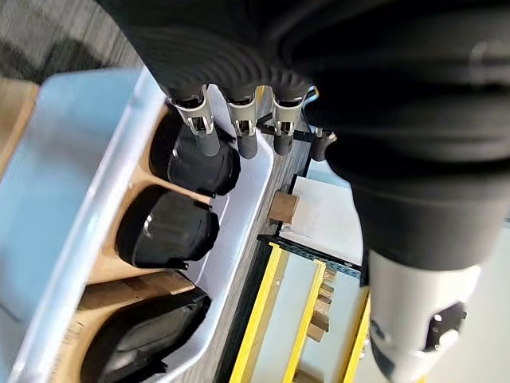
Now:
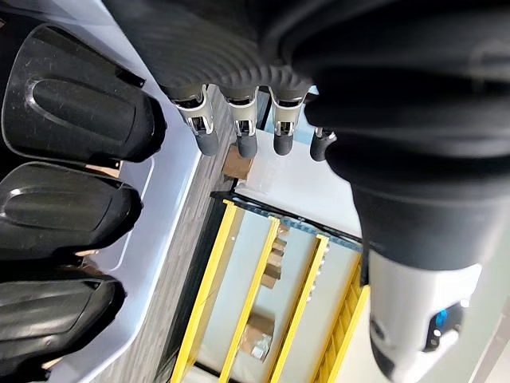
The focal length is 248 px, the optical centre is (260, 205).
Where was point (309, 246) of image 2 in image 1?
[358, 293]
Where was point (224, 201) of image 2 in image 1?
[270, 244]
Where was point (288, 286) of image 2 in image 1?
[338, 341]
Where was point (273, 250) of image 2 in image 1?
[320, 296]
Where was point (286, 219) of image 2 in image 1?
[332, 262]
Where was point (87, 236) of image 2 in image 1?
[182, 251]
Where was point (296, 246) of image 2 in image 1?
[345, 295]
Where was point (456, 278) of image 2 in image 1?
on the gripper
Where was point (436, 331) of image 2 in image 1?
on the gripper
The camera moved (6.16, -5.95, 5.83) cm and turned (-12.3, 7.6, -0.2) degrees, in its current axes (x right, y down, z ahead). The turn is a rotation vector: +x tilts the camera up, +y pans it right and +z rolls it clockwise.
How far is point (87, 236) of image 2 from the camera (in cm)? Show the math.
In image 1: (182, 251)
Lens distortion: small
With the camera's turn undone = (182, 251) rotated by (12.3, -7.6, 0.2) degrees = (146, 198)
Disparity in x = 146 - 87 = 59 px
Pixels from centre = 146 - 260 = -114 px
Depth = (focal length × move right - pixels from centre × move ahead) / disparity = (248 × 6.16 - (-114) × 5.83) / 59 = (1527.68 - (-664.62)) / 59 = 2192.3 / 59 = 37.2 cm
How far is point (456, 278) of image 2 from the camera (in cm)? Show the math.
In image 1: it moves with the camera, so can't triangulate
Estimated depth ≈ 5.5 cm
